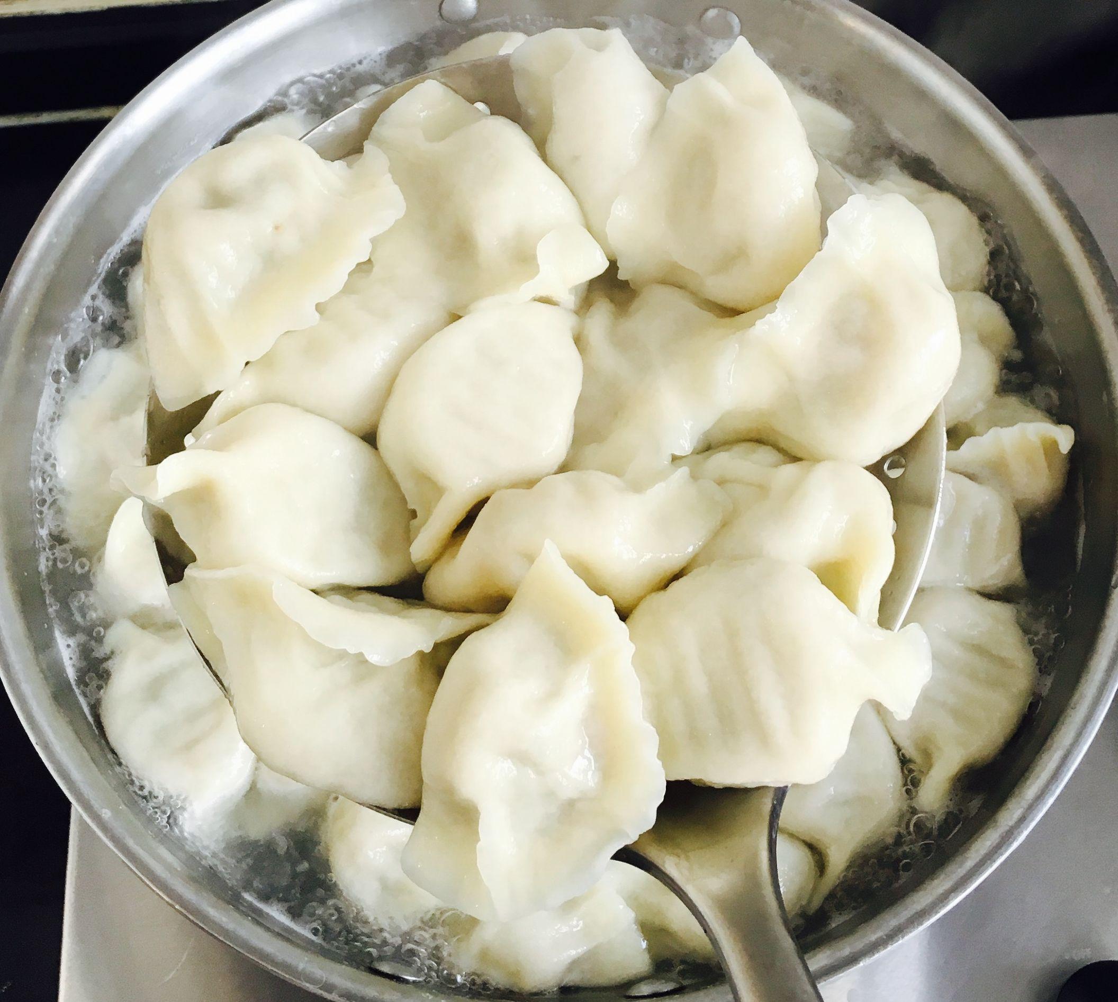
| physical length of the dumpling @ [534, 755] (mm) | 68 |
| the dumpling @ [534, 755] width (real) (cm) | 4.7 |
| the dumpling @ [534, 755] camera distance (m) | 0.278 |
